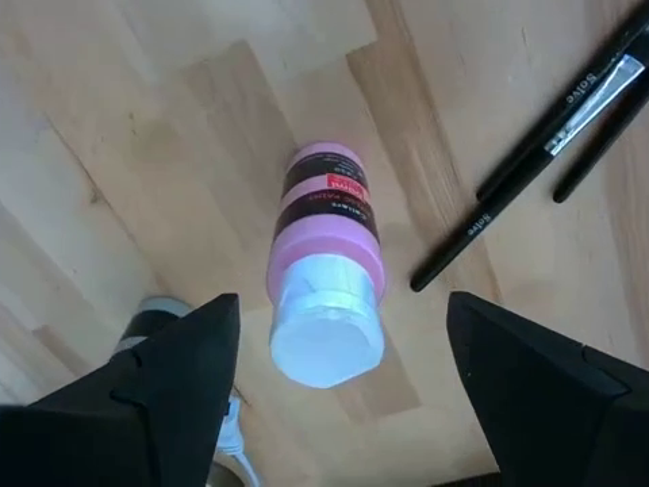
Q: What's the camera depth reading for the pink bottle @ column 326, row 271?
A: About 4.3 inches
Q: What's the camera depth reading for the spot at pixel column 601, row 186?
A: About 7.3 inches
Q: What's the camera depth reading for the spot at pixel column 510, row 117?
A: About 6.8 inches
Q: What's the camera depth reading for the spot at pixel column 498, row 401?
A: About 3.5 inches
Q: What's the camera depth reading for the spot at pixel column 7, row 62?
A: About 6.4 inches
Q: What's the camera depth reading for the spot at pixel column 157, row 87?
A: About 6.6 inches
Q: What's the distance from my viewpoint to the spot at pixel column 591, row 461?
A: About 2.6 inches
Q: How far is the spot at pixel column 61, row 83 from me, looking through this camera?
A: About 6.5 inches
